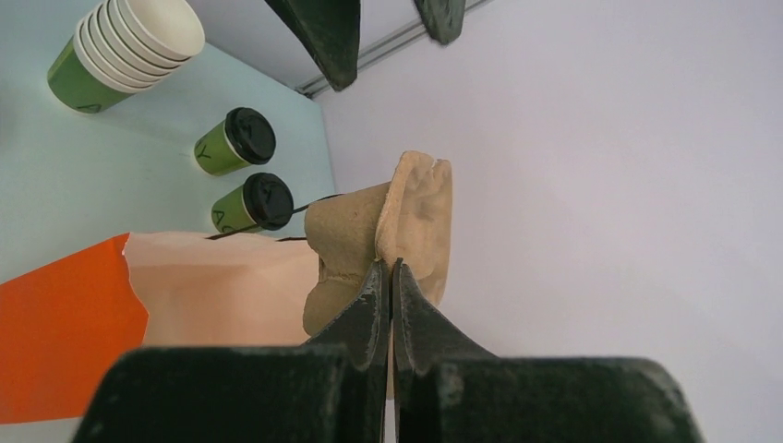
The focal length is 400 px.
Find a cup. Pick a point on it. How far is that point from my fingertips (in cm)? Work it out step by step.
Where the fingertips would meet: at (390, 267), depth: about 14.9 cm
Cup: at (234, 147), depth: about 57.1 cm
Forward = object depth - fingertip depth = 57.1 - 14.9 = 42.2 cm
Right of the fingertips: about -22.9 cm
Down from the fingertips: about -12.4 cm
Total distance = sqrt(forward^2 + right^2 + down^2) = sqrt(42.2^2 + (-22.9)^2 + (-12.4)^2) = 49.6 cm
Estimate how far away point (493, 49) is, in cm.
80.8
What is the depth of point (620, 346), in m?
0.66
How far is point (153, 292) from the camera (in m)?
0.51
